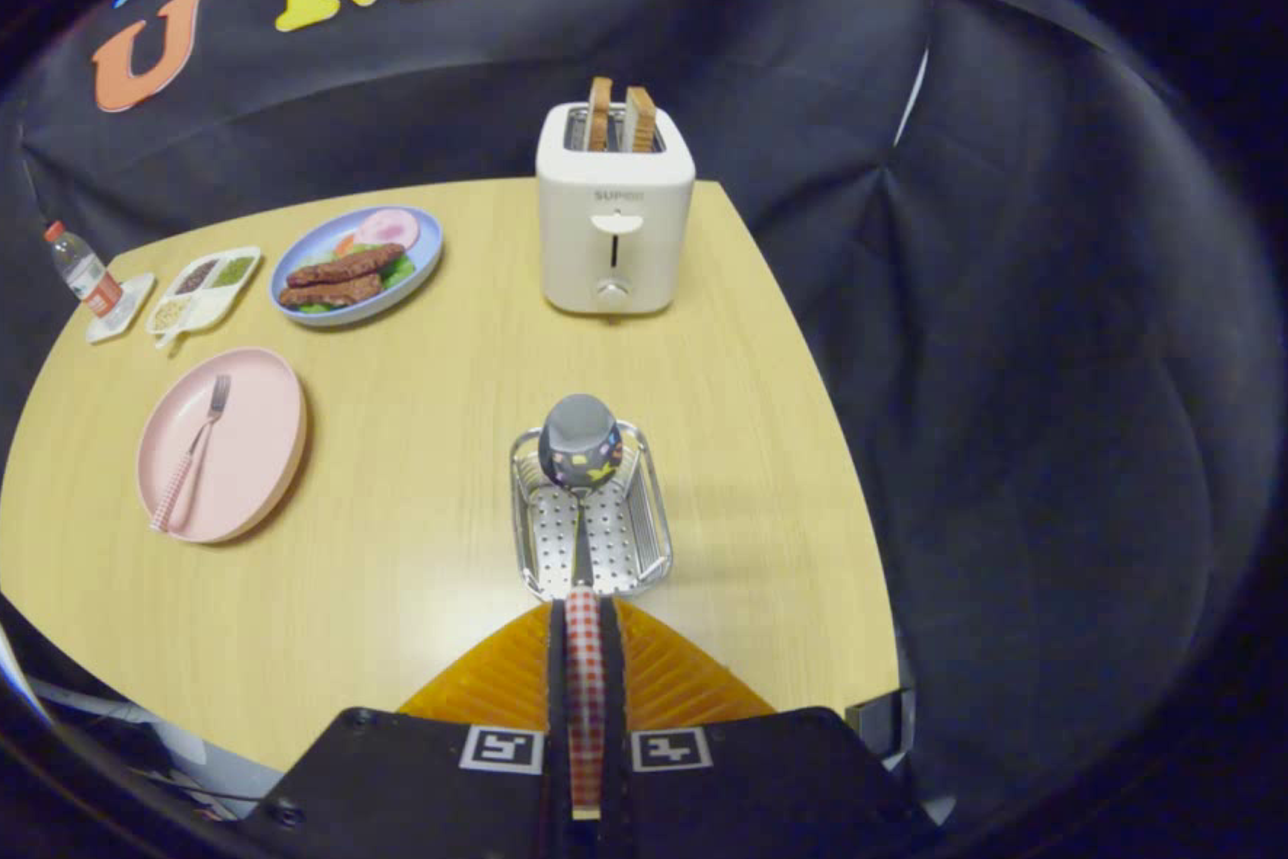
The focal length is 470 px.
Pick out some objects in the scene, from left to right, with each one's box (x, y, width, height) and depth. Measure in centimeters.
pink plate: [137, 347, 168, 195], 31.7 cm
blue plate: [269, 203, 174, 124], 47.2 cm
grilled sausage: [278, 272, 104, 36], 39.5 cm
grilled sausage: [286, 243, 118, 45], 41.4 cm
metal wire basket: [509, 420, 163, 180], 29.6 cm
white toaster: [536, 103, 159, 211], 32.8 cm
bread slice: [622, 86, 35, 67], 32.2 cm

